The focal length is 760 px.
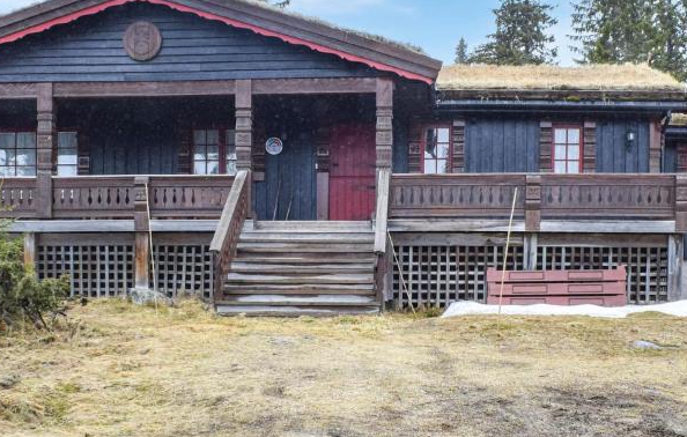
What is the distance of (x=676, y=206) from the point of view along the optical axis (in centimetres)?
1397

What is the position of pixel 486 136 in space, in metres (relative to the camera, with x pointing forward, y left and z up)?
(17.31, -3.26, 1.87)

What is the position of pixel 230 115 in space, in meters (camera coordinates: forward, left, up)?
(17.65, 2.61, 2.41)

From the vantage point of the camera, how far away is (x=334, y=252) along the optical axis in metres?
13.8

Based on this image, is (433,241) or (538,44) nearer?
(433,241)

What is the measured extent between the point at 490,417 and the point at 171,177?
9645mm

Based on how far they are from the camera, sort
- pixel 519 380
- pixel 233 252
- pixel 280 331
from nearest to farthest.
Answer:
pixel 519 380, pixel 280 331, pixel 233 252

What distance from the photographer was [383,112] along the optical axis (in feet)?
47.3

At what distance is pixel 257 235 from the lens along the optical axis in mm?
14259

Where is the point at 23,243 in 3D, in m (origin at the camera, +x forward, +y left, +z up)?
(15.05, 6.21, -0.47)

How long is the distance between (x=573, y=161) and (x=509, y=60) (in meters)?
20.9

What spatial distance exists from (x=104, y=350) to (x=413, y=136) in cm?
988

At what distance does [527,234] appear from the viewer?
47.1 feet

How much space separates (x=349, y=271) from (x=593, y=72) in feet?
29.9

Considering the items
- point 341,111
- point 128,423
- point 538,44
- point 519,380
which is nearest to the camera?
point 128,423

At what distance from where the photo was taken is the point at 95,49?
48.9 ft

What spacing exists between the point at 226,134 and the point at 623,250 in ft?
29.9

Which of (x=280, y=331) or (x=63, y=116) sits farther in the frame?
(x=63, y=116)

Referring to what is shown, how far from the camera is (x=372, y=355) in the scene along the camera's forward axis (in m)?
9.27

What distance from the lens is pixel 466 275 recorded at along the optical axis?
47.1 ft

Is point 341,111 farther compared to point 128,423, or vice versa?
point 341,111

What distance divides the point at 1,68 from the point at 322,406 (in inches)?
454

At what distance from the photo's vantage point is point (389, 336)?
10756 millimetres
